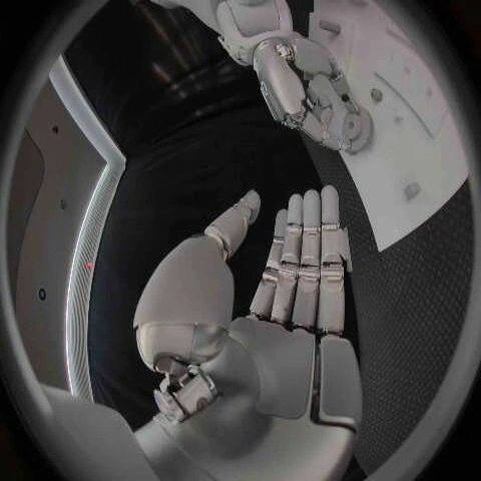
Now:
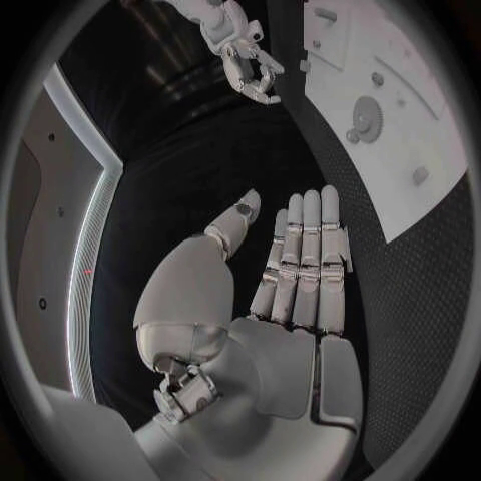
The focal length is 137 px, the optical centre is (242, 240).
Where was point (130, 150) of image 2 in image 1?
[133, 147]
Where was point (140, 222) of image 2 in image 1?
[142, 219]
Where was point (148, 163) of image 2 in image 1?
[151, 161]
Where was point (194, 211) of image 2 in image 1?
[195, 211]
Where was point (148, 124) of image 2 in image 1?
[152, 122]
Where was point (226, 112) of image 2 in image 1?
[229, 113]
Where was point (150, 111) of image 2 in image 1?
[154, 109]
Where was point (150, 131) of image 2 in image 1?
[153, 129]
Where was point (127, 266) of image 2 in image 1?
[128, 261]
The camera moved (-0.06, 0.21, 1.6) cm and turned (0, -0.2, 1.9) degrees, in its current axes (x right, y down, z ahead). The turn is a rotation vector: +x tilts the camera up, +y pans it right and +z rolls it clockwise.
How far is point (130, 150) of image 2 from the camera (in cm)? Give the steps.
Match in image 1: (133, 147)
Lens distortion: too large to triangulate
Depth by eye ≈ 112.8 cm
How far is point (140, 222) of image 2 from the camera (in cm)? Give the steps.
Match in image 1: (142, 219)
Lens distortion: too large to triangulate
Depth by eye ≈ 83.0 cm
